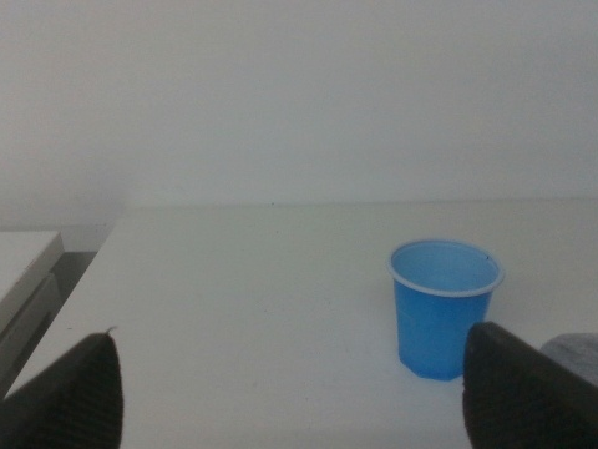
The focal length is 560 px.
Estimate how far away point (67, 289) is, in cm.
62.0
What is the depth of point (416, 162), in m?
0.62
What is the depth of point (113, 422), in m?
0.11
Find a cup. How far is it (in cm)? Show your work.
Pixel: (446, 273)
Edge pixels: (404, 364), (458, 240)
Size in pixels = sqrt((458 - 404)^2 + (364 - 240)^2) = 135 px
True size ≈ 9.2 cm
Distance = focal length * true size / size in pixels = 560 * 9.2 / 135 = 38.2 cm
